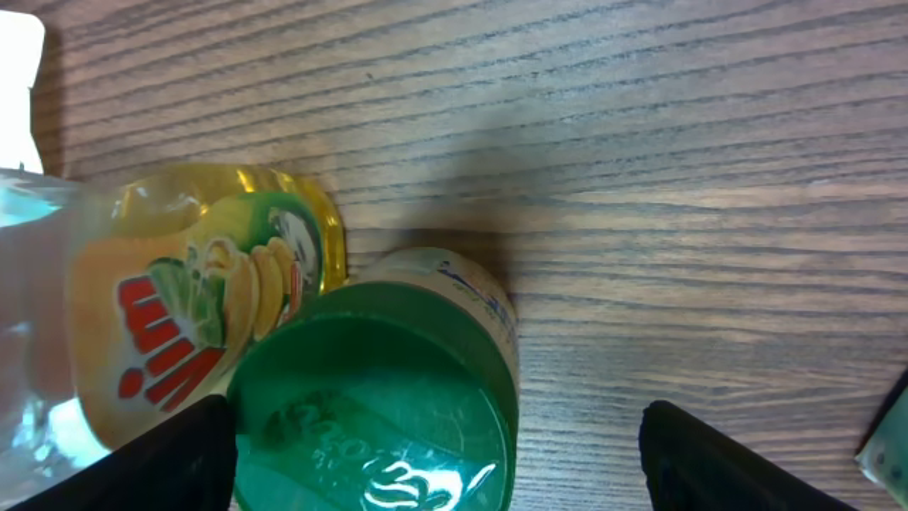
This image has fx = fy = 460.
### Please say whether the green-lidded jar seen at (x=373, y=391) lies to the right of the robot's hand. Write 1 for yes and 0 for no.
0

